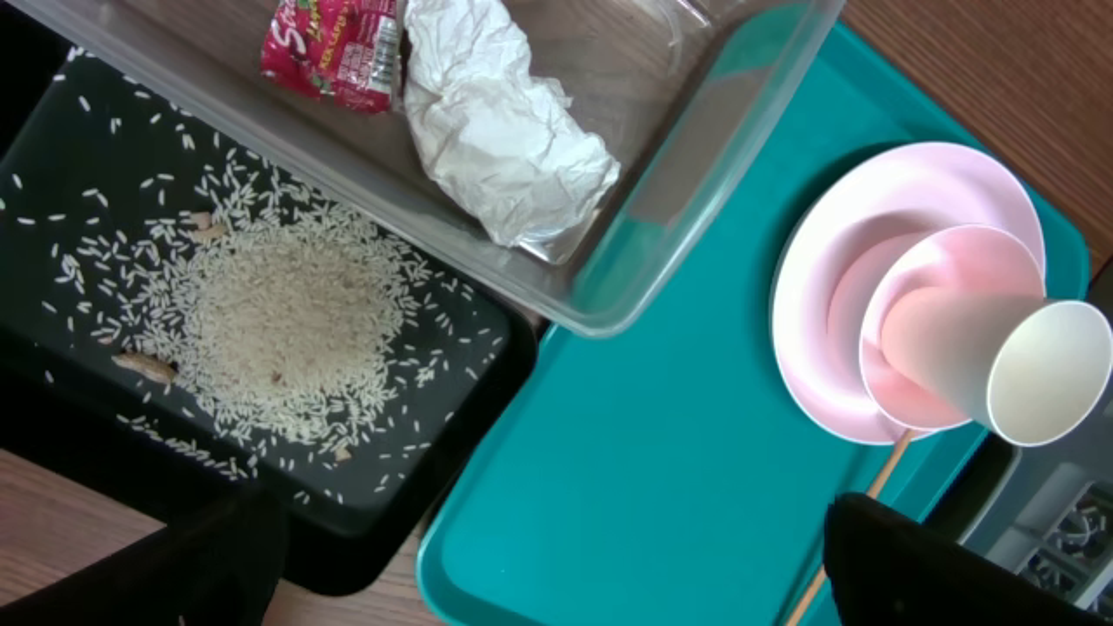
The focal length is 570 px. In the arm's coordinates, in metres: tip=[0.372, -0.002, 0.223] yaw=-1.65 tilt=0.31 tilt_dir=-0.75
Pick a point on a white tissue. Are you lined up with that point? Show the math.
White tissue: pixel (527, 171)
Spot straight below the gripper: (478, 289)
Offset right in the image: about 0.021 m
Offset up in the image: about 0.062 m
Image right, in the arm's axes = (cos(yaw), sin(yaw)) = (cos(-1.65), sin(-1.65)) = (-0.079, -0.997)
Image up, in the arm's axes = (-sin(yaw), cos(yaw)) = (0.997, -0.079)
Move = offset right * image right + offset up * image up = 0.021 * (-0.079, -0.997) + 0.062 * (0.997, -0.079) = (0.060, -0.026) m
Goal = tip + move = (0.372, -0.002) + (0.060, -0.026) = (0.432, -0.028) m
Length of the move = sqrt(0.060^2 + (-0.026)^2) = 0.065 m
Lined up (within 0.02 m)? 0.065 >= 0.02, so no
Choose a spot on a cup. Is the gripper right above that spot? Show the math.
Cup: pixel (1006, 353)
Spot straight below the gripper: (478, 289)
Offset right in the image: about 0.246 m
Offset up in the image: about -0.022 m
Image right, in the arm's axes = (cos(yaw), sin(yaw)) = (cos(-1.65), sin(-1.65)) = (-0.079, -0.997)
Image up, in the arm's axes = (-sin(yaw), cos(yaw)) = (0.997, -0.079)
Move = offset right * image right + offset up * image up = 0.246 * (-0.079, -0.997) + (-0.022) * (0.997, -0.079) = (-0.041, -0.244) m
Goal = tip + move = (0.372, -0.002) + (-0.041, -0.244) = (0.331, -0.246) m
Length of the move = sqrt((-0.041)^2 + (-0.244)^2) = 0.247 m
Lined up (within 0.02 m)? 0.247 >= 0.02, so no
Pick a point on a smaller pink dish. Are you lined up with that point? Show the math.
Smaller pink dish: pixel (967, 258)
Spot straight below the gripper: (478, 289)
Offset right in the image: about 0.287 m
Offset up in the image: about 0.016 m
Image right, in the arm's axes = (cos(yaw), sin(yaw)) = (cos(-1.65), sin(-1.65)) = (-0.079, -0.997)
Image up, in the arm's axes = (-sin(yaw), cos(yaw)) = (0.997, -0.079)
Move = offset right * image right + offset up * image up = 0.287 * (-0.079, -0.997) + 0.016 * (0.997, -0.079) = (-0.007, -0.287) m
Goal = tip + move = (0.372, -0.002) + (-0.007, -0.287) = (0.365, -0.289) m
Length of the move = sqrt((-0.007)^2 + (-0.287)^2) = 0.287 m
Lined up (within 0.02 m)? 0.287 >= 0.02, so no
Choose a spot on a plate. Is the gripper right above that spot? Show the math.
Plate: pixel (933, 185)
Spot straight below the gripper: (478, 289)
Offset right in the image: about 0.265 m
Offset up in the image: about 0.058 m
Image right, in the arm's axes = (cos(yaw), sin(yaw)) = (cos(-1.65), sin(-1.65)) = (-0.079, -0.997)
Image up, in the arm's axes = (-sin(yaw), cos(yaw)) = (0.997, -0.079)
Move = offset right * image right + offset up * image up = 0.265 * (-0.079, -0.997) + 0.058 * (0.997, -0.079) = (0.037, -0.269) m
Goal = tip + move = (0.372, -0.002) + (0.037, -0.269) = (0.409, -0.271) m
Length of the move = sqrt(0.037^2 + (-0.269)^2) = 0.272 m
Lined up (within 0.02 m)? 0.272 >= 0.02, so no
